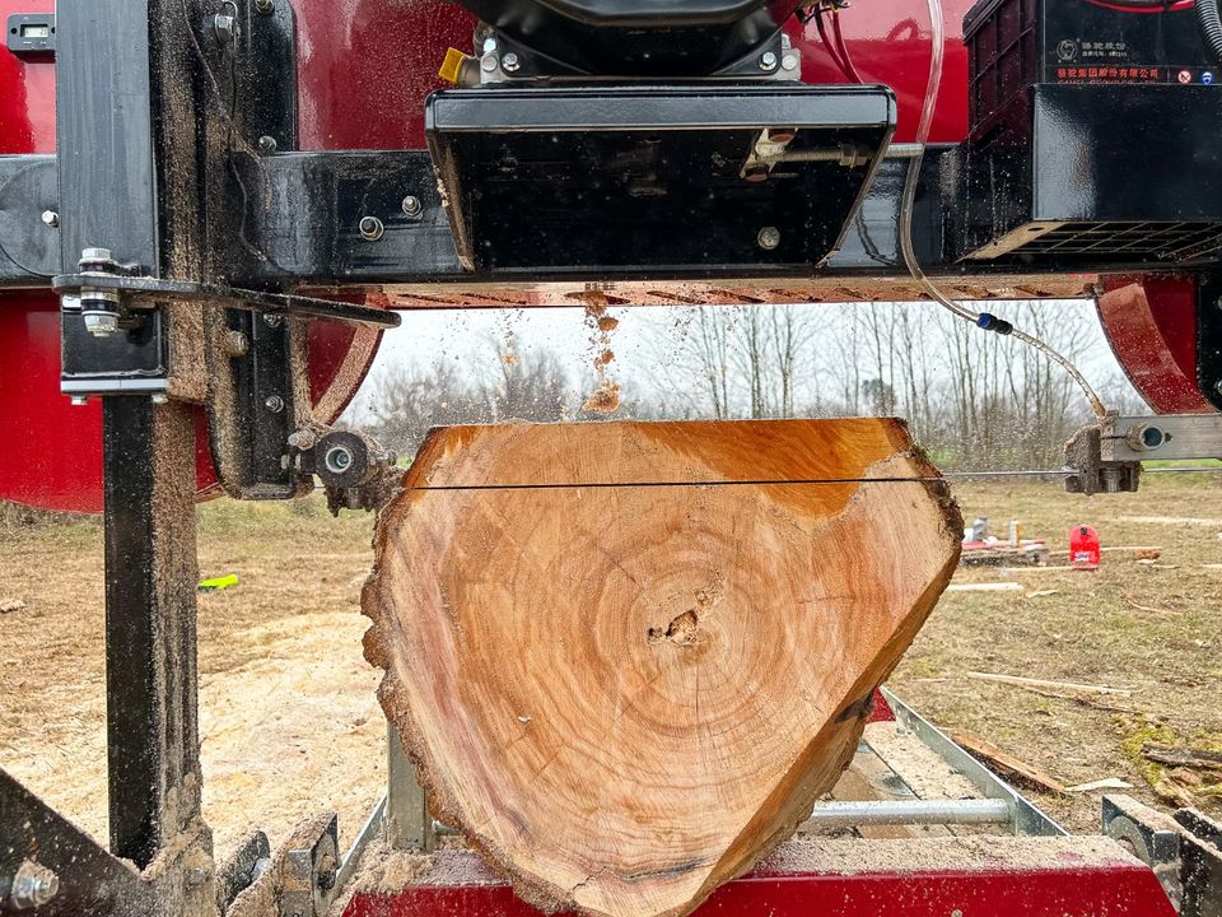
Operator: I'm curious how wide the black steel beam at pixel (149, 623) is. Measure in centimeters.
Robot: 7.8 cm
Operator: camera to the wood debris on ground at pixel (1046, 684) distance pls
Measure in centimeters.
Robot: 361.3 cm
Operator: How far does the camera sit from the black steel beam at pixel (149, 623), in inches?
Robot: 35.0 in
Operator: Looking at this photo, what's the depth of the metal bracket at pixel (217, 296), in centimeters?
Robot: 87.9 cm
